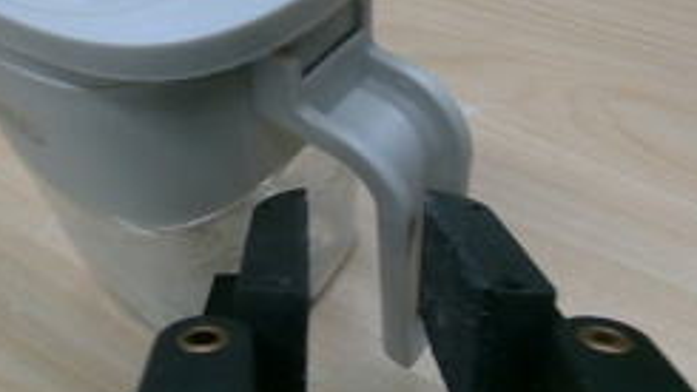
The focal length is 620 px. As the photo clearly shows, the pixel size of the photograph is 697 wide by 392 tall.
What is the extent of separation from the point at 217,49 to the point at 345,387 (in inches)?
4.37

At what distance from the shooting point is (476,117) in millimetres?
232

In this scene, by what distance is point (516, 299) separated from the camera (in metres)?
0.075

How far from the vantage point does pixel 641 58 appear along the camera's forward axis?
25.3 cm

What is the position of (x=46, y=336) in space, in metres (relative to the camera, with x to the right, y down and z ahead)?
(-0.089, 0.041, 0.176)

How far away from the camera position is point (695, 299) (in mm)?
186

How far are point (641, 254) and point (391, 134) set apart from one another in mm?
130

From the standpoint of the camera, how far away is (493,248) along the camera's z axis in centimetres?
8.5

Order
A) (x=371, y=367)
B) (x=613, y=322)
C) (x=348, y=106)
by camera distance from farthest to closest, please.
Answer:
(x=371, y=367)
(x=348, y=106)
(x=613, y=322)

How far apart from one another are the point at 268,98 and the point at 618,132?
178mm

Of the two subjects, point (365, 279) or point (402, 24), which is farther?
point (402, 24)

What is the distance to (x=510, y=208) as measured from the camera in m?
0.206

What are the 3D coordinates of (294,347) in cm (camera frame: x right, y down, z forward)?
(-0.7, 1.8, 7.5)

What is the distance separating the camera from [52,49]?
8.5cm

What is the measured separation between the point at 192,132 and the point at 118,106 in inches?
0.53

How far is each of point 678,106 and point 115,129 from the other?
0.696 ft

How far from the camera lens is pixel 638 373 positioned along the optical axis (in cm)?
6.6

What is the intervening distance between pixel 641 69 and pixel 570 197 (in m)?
0.076

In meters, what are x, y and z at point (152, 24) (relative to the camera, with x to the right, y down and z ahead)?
(-0.028, -0.024, 0.085)

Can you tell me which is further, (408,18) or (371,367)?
(408,18)

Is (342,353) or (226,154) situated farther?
(342,353)

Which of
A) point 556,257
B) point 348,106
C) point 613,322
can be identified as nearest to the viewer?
point 613,322

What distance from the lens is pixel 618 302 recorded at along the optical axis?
185 millimetres
